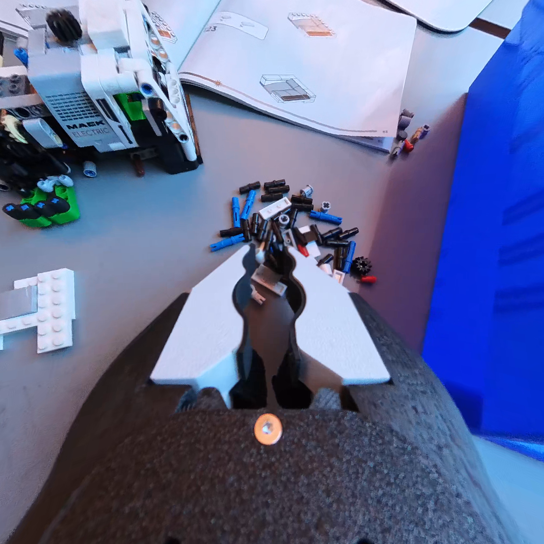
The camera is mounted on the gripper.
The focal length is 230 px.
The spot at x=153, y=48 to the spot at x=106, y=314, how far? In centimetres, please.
The distance separating the spot at x=153, y=48 and the spot at x=106, y=314 is roughly 17.6 cm.
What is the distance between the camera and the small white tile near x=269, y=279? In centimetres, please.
The small white tile near x=269, y=279 sits 15.1 cm from the camera.
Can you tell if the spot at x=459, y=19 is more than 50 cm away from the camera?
no
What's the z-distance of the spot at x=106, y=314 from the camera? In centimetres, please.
Along the camera's viewing axis, the spot at x=106, y=314 is 14.3 cm out.
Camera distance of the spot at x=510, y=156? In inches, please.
From where the picture was taken, the spot at x=510, y=156 is about 5.0 in away.
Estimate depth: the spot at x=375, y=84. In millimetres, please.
Looking through the camera, the spot at x=375, y=84 is about 206 mm away.
